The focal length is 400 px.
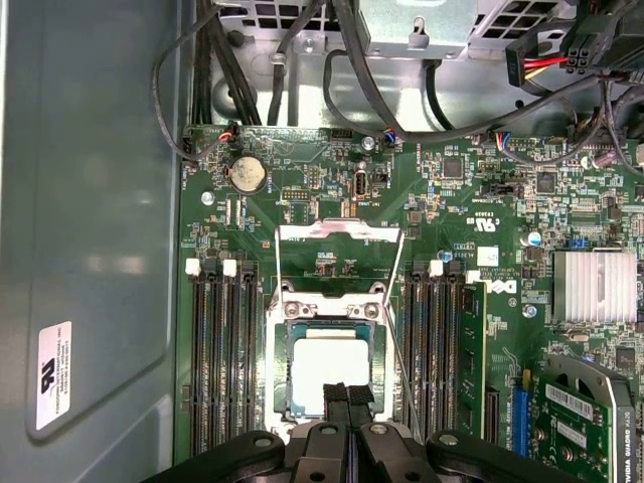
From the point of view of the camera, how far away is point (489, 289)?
240 mm

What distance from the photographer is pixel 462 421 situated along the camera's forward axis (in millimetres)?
228

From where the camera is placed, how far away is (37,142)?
0.114m

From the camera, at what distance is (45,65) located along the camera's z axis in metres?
0.117

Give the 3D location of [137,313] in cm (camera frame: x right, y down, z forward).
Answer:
(-8.7, 3.1, 18.6)

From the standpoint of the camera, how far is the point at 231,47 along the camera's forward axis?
25.5cm

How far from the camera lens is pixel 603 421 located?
0.564 feet

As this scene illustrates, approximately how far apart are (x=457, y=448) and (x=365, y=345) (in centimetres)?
12.6

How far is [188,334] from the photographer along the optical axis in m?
0.233

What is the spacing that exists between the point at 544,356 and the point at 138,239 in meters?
0.239

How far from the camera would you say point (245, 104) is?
248 mm

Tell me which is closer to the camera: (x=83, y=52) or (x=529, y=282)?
(x=83, y=52)

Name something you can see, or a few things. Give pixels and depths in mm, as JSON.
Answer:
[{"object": "cpu cover", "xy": [338, 229], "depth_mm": 234}, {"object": "green motherboard", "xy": [303, 171], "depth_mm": 238}]

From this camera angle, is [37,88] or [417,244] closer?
[37,88]

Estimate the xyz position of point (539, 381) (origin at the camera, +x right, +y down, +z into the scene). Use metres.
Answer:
(0.120, 0.075, 0.217)

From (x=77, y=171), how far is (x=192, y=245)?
10.2cm

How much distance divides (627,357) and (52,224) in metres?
0.306

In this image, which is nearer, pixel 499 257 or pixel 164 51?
pixel 164 51
